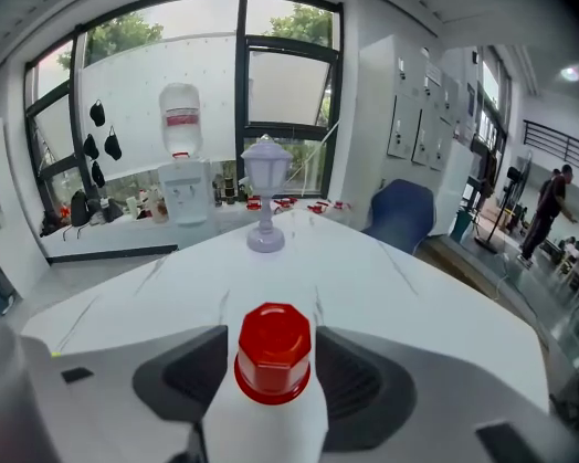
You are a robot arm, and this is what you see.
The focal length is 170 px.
Looking at this photo, what's the depth of the red cup at (272, 360) (millimeters)? No need to be exact. Leave out the unit.
79
Say the depth of the surface at (406, 216). [millimeters] No need to be exact. Leave out the unit.
999
what is distance of the surface at (248, 141) to the camera
[millimeters] No need to be exact. Leave out the unit.
1433
